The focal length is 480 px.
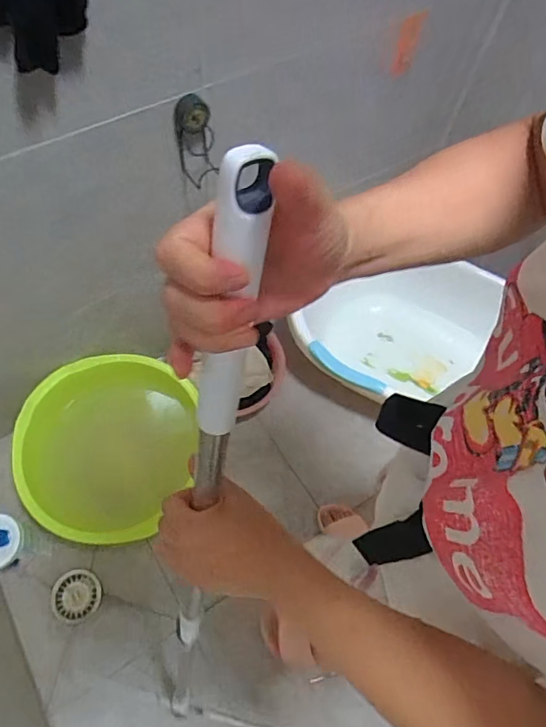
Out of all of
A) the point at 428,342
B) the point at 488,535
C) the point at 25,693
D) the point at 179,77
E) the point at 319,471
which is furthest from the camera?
the point at 428,342

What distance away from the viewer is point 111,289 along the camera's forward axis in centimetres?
101.9

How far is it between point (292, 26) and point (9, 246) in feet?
2.056

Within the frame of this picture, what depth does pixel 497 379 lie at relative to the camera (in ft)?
1.053

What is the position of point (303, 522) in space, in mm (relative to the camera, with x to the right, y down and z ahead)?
(74, 396, 1223)

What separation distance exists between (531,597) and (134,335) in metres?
1.141

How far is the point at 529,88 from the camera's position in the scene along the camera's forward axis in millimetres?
1201

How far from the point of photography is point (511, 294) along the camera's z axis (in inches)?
12.25

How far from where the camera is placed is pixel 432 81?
3.820 ft

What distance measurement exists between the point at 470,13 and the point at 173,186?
779mm

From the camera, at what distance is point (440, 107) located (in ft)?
4.068

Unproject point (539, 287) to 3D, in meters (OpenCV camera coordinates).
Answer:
(0.145, -0.042, 0.274)

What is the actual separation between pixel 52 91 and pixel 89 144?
12.5 centimetres

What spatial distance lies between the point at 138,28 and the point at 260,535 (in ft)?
2.365

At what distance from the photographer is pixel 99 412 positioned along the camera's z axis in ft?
3.855

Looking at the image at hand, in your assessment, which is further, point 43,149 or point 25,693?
point 25,693

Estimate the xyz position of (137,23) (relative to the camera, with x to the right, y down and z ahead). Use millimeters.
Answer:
(-198, -495, 677)

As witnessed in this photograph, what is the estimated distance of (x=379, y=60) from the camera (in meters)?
1.024

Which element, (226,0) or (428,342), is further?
(428,342)

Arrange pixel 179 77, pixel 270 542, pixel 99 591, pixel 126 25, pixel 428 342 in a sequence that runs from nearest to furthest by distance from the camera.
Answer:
pixel 270 542 < pixel 126 25 < pixel 179 77 < pixel 99 591 < pixel 428 342

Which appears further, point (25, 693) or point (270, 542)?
point (25, 693)

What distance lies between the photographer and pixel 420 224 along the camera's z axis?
30.7cm

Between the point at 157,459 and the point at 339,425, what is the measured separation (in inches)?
19.31
